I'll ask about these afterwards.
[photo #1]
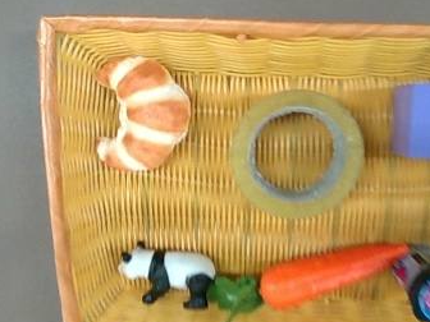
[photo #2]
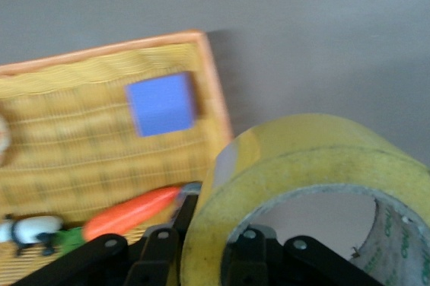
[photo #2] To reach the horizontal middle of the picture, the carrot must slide right.
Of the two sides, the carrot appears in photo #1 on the right.
